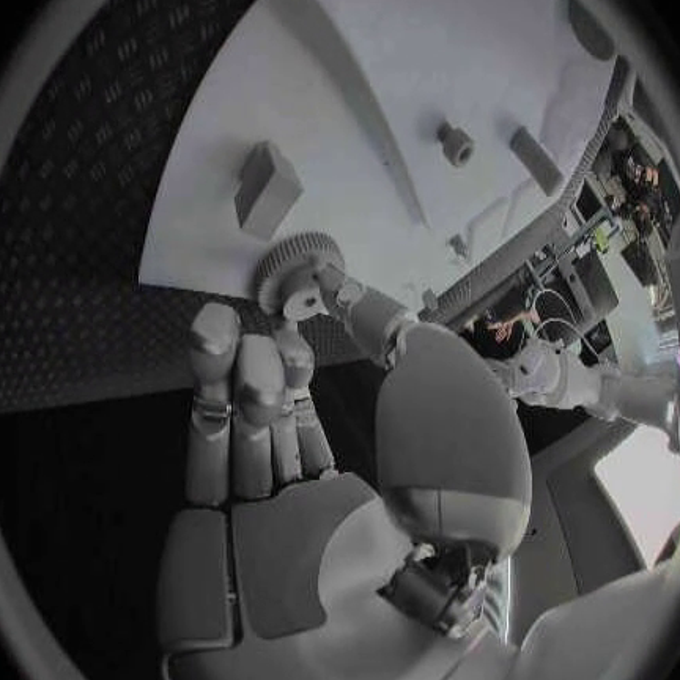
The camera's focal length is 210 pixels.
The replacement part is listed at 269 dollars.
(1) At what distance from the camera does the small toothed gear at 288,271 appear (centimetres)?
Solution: 12.0
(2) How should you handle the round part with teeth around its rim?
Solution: Grip it firmly but gently by its hub, taking care not to damage the teeth.
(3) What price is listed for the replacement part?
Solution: 269 dollars
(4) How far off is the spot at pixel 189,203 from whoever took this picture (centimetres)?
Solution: 7.0
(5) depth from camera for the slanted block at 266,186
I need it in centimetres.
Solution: 5.8
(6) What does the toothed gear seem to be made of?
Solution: Probably grey plastic
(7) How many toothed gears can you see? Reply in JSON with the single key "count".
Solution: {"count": 1}
